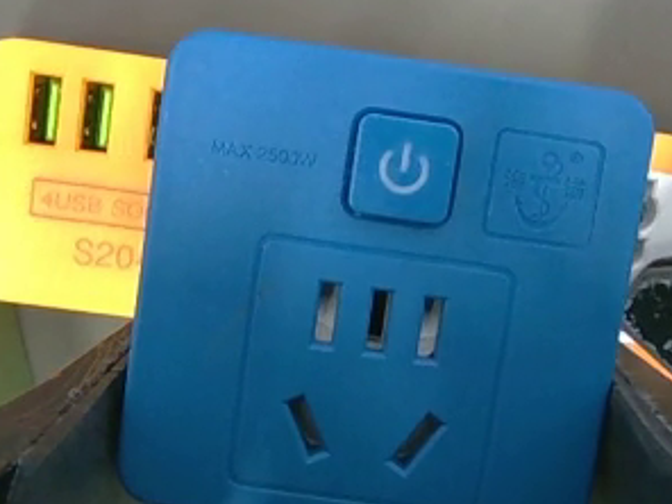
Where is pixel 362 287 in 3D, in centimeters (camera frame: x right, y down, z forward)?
(0.3, 0.4, 10.6)

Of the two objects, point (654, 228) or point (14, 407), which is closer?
point (14, 407)

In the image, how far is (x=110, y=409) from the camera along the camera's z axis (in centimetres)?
11.3

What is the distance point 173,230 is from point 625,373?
0.060 meters

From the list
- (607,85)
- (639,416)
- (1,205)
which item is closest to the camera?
(639,416)

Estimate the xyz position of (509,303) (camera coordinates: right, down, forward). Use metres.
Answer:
(0.021, 0.006, 0.107)

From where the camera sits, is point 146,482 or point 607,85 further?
point 607,85

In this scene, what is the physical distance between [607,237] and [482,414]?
2.6 centimetres

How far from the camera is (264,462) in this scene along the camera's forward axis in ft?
0.361

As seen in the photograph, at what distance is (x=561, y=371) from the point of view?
10.8 centimetres

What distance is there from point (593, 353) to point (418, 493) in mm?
28

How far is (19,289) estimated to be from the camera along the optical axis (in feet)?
0.547

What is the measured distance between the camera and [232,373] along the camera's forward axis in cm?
10.8

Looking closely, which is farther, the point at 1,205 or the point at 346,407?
the point at 1,205

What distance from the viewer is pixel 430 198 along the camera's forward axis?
0.104 meters

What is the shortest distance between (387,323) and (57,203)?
0.271 ft

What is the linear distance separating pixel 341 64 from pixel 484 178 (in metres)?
0.022

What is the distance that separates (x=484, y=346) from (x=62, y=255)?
0.298ft

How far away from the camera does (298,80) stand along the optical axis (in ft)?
0.343

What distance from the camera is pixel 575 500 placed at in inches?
4.35

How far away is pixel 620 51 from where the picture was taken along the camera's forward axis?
20.1 cm

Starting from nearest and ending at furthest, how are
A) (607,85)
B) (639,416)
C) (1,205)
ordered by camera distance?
1. (639,416)
2. (1,205)
3. (607,85)

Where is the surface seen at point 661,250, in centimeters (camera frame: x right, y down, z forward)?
(6.3, 0.0, 16.9)
